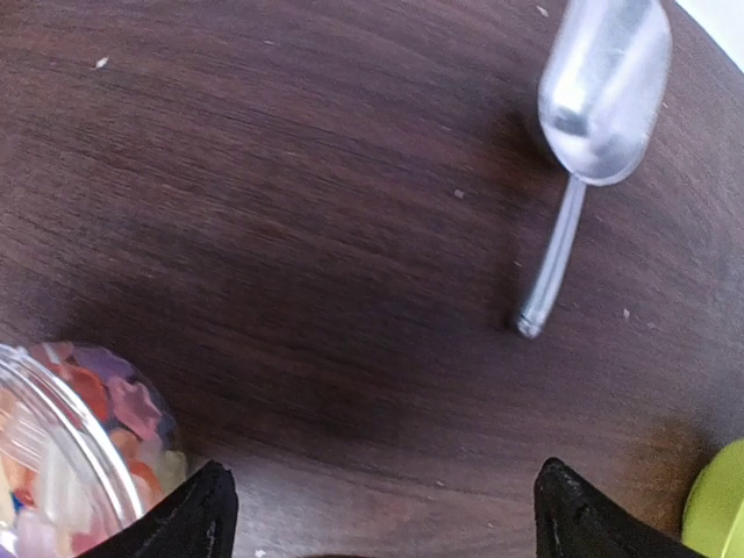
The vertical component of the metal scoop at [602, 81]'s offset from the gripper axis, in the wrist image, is 11 cm up.
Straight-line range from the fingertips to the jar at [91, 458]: 7 cm.
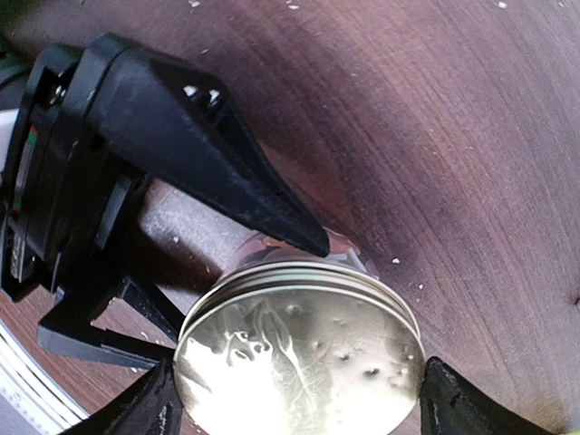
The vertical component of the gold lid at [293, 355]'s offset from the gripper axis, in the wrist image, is 2 cm up.
